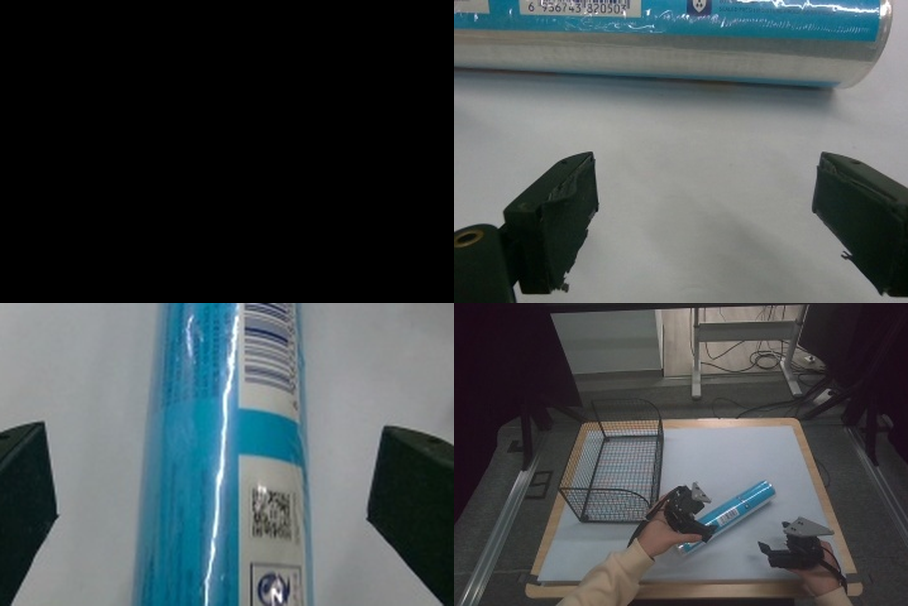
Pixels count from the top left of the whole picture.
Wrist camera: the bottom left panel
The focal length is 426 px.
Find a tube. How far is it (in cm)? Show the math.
Position in the image: (200, 372)
Endpoints: (149, 459), (306, 459)
Span in pixels = 306 - 149 = 157 px
Actual span ≈ 5.2 cm
Depth = focal length * actual span / span in pixels = 426 * 5.2 / 157 = 14.1 cm
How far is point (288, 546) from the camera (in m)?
0.13
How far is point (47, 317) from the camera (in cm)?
20.7
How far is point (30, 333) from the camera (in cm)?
20.4
